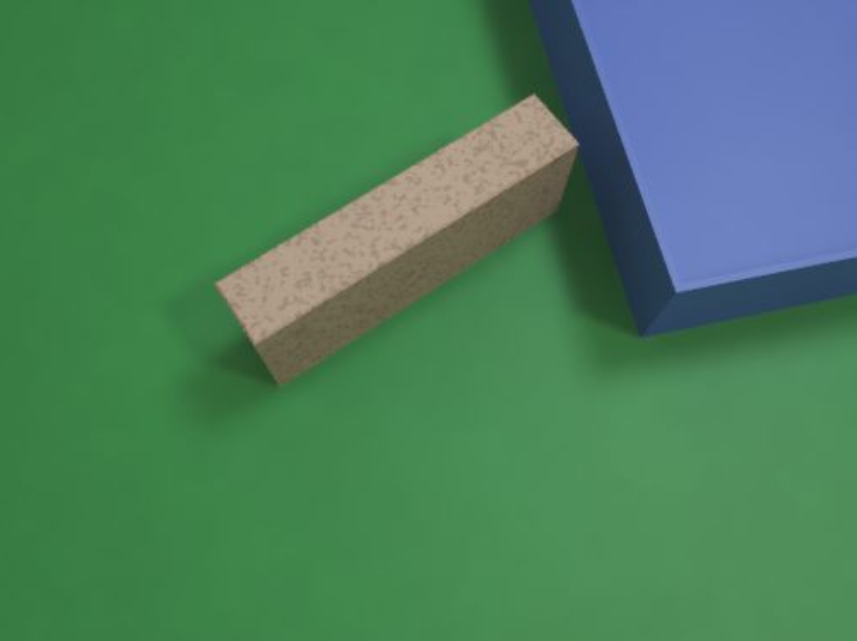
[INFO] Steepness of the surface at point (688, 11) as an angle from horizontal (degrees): 0
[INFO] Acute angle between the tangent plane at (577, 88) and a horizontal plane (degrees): 90
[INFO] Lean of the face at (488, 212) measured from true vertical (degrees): 0
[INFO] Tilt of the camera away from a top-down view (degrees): 21
